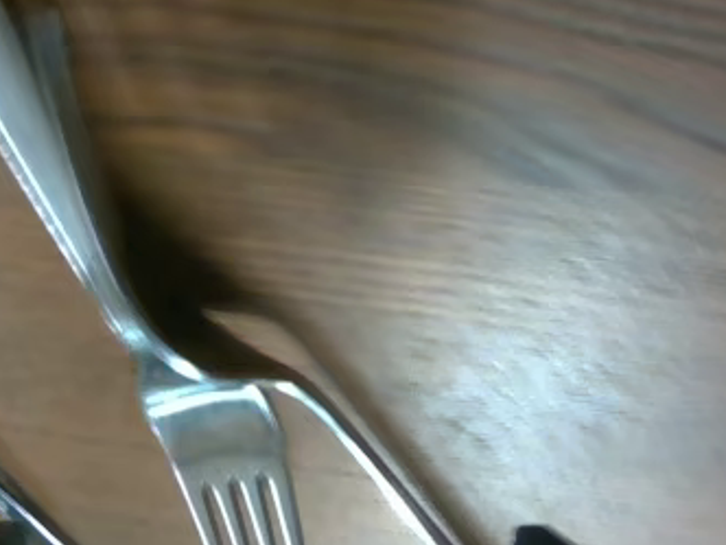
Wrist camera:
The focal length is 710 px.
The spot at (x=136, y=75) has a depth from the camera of 109 mm.
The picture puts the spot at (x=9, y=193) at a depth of 118 mm.
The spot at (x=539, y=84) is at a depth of 112 mm.
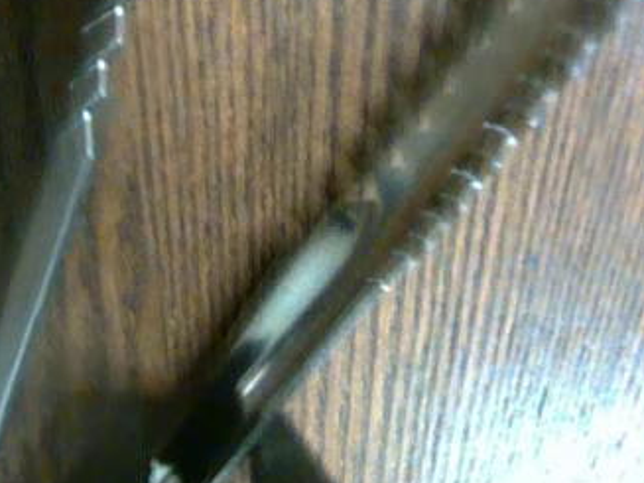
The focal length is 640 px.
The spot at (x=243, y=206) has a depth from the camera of 79 mm.
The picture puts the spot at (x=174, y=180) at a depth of 76 mm.
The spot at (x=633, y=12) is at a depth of 71 mm.
